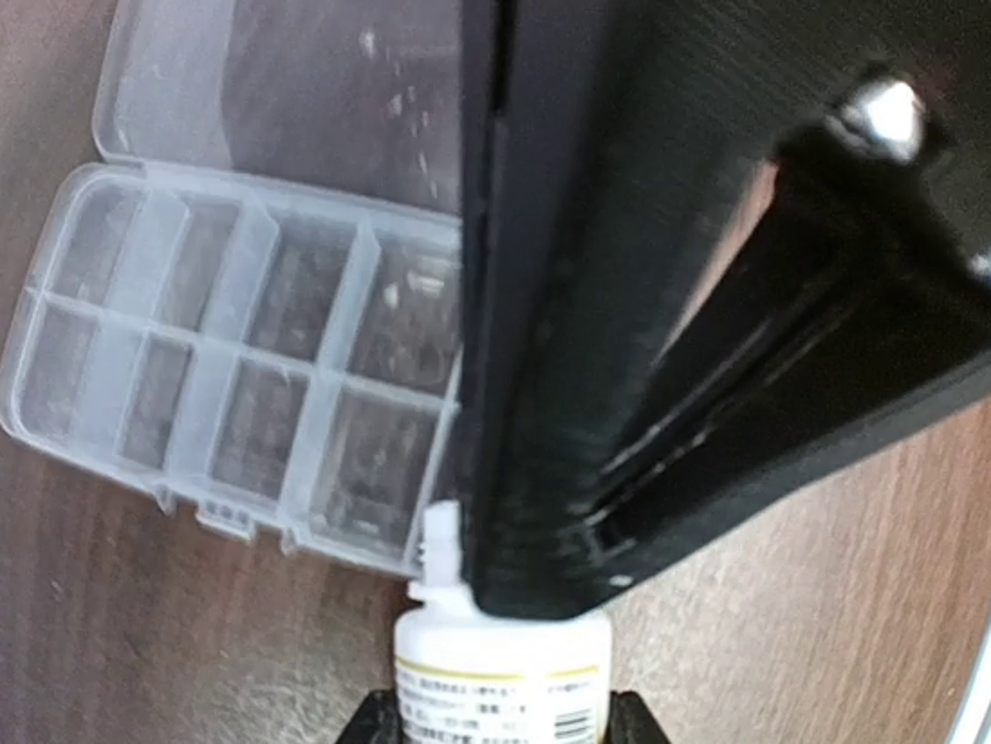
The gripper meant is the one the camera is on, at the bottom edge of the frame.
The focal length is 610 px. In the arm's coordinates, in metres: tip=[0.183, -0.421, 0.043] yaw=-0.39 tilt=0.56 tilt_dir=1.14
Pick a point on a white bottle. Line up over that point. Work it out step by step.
White bottle: pixel (502, 696)
Where the gripper would land: (502, 723)
Offset right in the image ~ -0.001 m
Offset up in the image ~ 0.013 m
Image right, in the arm's axes = (cos(yaw), sin(yaw)) = (cos(-0.39), sin(-0.39)) = (0.925, -0.380)
Image up, in the arm's axes = (-sin(yaw), cos(yaw)) = (0.380, 0.925)
Move = offset right * image right + offset up * image up = -0.001 * (0.925, -0.380) + 0.013 * (0.380, 0.925) = (0.004, 0.012) m
Goal = tip + move = (0.183, -0.421) + (0.004, 0.012) = (0.187, -0.409) m
Distance to move = sqrt(0.004**2 + 0.012**2) = 0.013 m
Lined up to begin with (within 0.02 m)? 0.013 < 0.02, so yes
